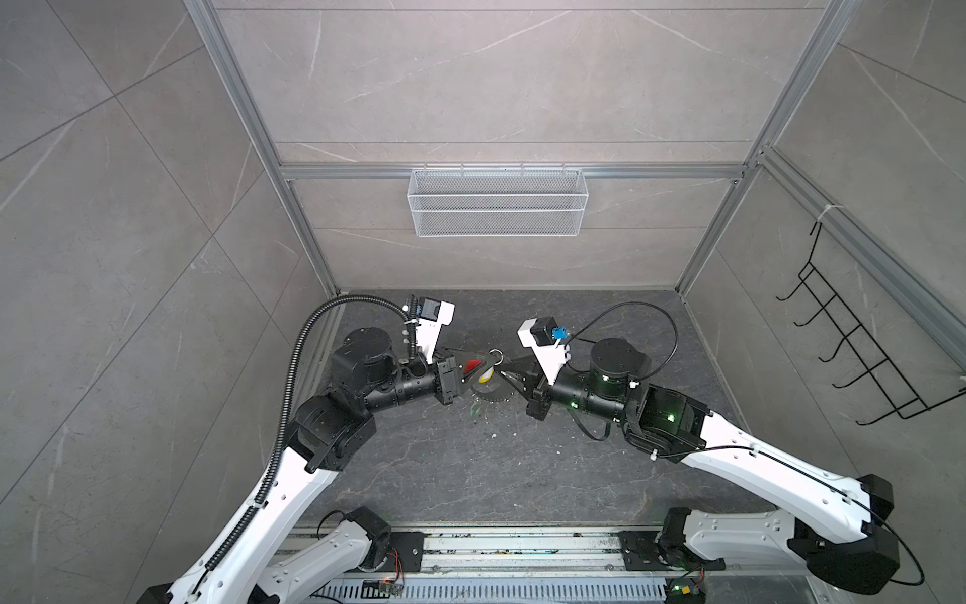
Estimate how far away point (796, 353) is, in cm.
83.8
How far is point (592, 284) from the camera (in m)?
1.269
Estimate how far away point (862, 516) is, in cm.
39.3
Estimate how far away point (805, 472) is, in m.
0.420
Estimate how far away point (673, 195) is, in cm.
100.4
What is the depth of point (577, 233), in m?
0.962
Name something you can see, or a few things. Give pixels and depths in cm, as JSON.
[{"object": "aluminium frame profiles", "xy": [883, 243], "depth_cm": 64.0}, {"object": "white wire mesh basket", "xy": [520, 207], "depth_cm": 90.0}, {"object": "black wire hook rack", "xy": [878, 367], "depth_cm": 64.4}]
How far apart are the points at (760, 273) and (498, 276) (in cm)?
72.3
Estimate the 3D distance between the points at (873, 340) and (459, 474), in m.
0.844
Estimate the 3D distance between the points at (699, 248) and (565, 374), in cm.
86.0
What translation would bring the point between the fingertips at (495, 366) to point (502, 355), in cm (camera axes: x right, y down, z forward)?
1.1, -1.9, -2.2
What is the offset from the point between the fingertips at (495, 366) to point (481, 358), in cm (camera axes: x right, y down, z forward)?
-2.1, -1.7, -3.7
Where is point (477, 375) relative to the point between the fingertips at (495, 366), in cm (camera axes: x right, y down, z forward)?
-2.8, 1.0, -3.9
